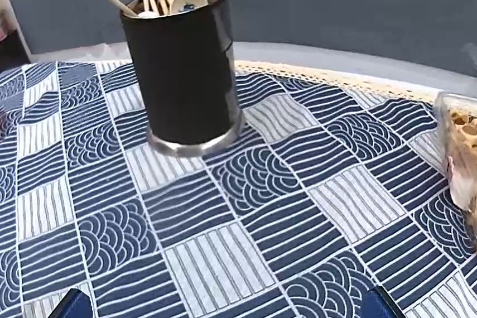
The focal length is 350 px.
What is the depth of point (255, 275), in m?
0.27
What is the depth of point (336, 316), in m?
0.24
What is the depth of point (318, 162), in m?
0.35
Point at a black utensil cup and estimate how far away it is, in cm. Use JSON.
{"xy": [181, 56], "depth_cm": 28.8}
